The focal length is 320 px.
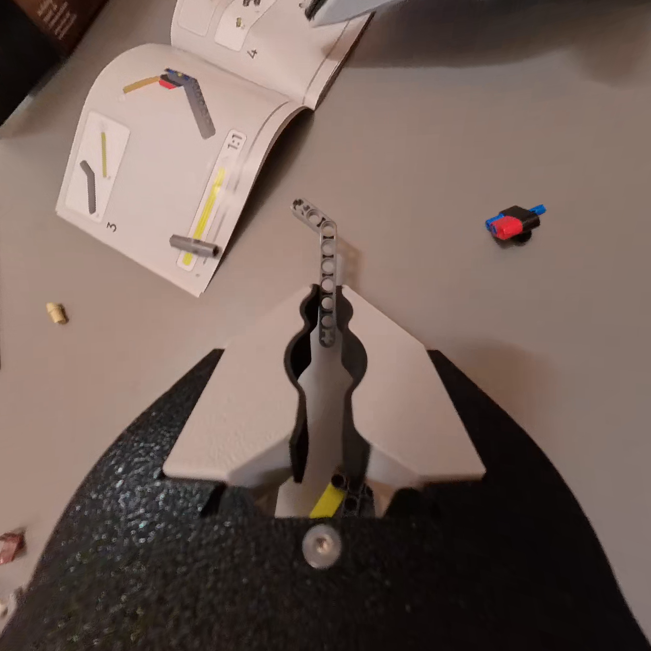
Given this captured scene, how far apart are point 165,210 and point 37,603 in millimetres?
169

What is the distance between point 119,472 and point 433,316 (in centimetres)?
14.4

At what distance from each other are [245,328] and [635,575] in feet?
0.68

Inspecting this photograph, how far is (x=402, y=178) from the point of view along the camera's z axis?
0.588 ft

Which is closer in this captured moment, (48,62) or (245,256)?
(245,256)

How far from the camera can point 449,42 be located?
7.51 inches

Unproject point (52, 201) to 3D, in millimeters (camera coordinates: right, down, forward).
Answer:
(-163, -74, 192)

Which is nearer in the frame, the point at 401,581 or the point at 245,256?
the point at 401,581

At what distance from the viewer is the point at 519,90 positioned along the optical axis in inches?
7.19

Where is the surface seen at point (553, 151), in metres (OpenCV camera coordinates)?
(0.124, -0.094, 0.175)

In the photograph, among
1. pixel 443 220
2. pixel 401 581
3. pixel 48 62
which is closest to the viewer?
pixel 401 581

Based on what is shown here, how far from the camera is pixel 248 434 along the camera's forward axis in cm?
7.2

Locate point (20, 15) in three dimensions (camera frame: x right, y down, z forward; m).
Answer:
(-0.170, -0.172, 0.179)

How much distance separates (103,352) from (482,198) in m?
0.22

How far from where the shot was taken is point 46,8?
187 mm

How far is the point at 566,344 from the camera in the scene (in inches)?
6.27

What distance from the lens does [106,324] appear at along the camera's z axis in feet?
0.58

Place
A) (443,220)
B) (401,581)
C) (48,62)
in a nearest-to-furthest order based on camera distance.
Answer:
(401,581) < (443,220) < (48,62)

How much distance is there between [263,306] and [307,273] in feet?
0.10

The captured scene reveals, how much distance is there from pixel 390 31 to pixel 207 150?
0.446ft

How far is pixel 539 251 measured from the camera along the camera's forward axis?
167 mm

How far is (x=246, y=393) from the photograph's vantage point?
82 mm
